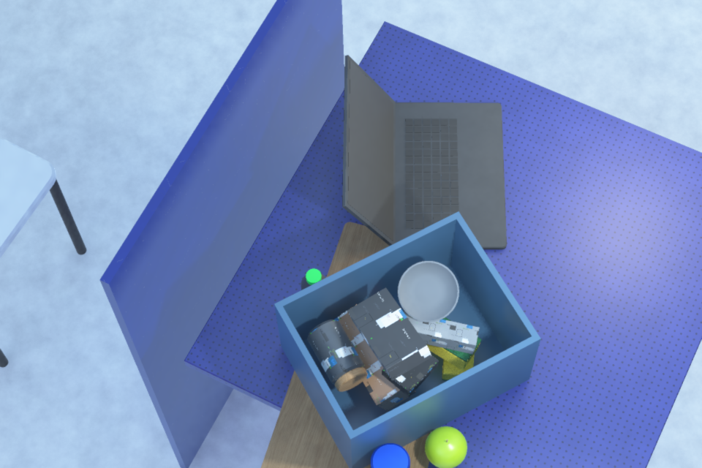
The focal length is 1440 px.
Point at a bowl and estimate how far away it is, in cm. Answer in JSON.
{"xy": [428, 291], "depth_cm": 277.9}
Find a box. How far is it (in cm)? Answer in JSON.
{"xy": [389, 333], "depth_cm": 266.8}
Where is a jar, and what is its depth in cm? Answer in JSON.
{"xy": [337, 355], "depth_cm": 273.6}
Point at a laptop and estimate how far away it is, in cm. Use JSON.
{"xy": [421, 162], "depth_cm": 305.2}
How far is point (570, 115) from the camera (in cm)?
311.2
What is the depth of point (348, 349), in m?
2.745
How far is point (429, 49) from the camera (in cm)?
319.1
